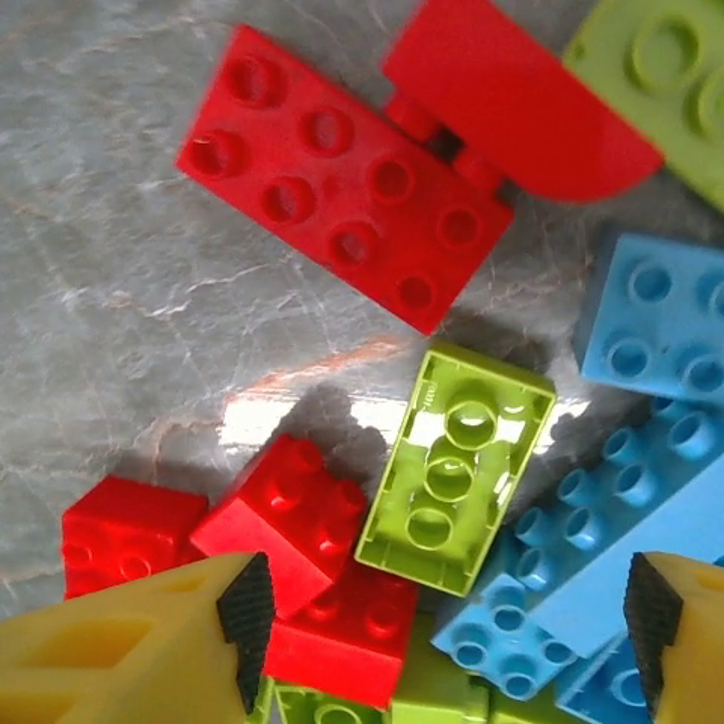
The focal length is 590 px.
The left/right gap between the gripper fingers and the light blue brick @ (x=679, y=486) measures 4.8 cm to the right.
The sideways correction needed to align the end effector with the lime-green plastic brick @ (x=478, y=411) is 0.7 cm to the right.
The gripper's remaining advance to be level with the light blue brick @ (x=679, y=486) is 2.9 cm.
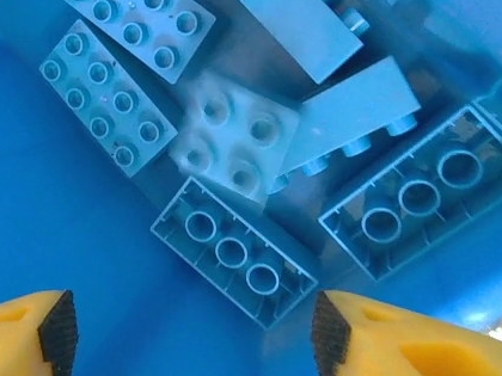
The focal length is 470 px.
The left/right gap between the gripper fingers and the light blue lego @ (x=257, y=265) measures 2.5 cm to the right.
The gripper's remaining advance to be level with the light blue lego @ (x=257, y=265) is 7.6 cm.
